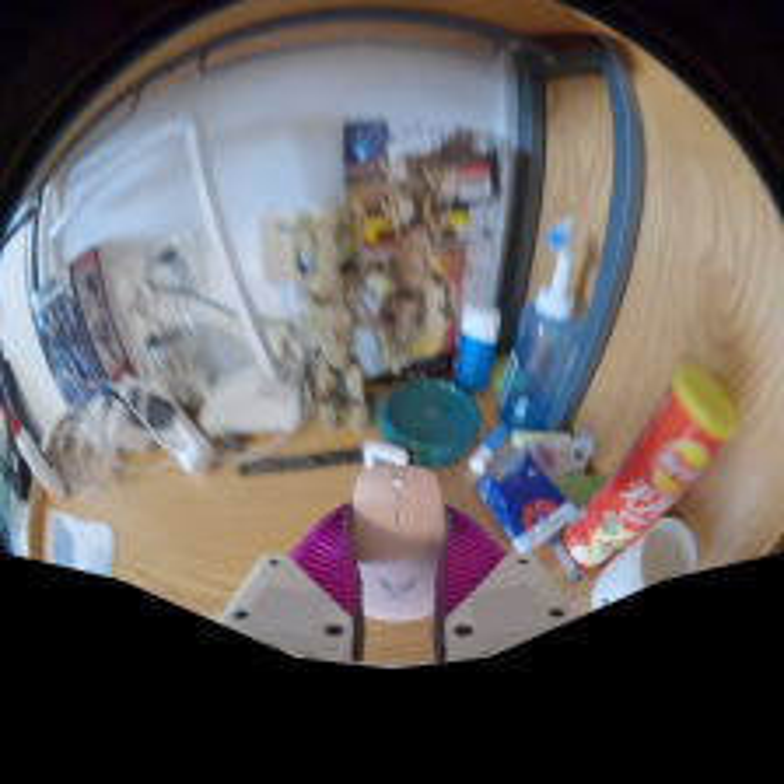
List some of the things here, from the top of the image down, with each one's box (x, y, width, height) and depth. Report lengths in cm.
1. clear blue bottle: [500, 220, 78, 210]; 28.2 cm
2. blue white bottle: [455, 304, 45, 88]; 35.7 cm
3. white power strip: [116, 374, 98, 98]; 30.2 cm
4. teal round container: [378, 382, 102, 87]; 35.7 cm
5. black ruler: [238, 448, 126, 28]; 35.3 cm
6. blue snack packet: [476, 452, 102, 101]; 28.5 cm

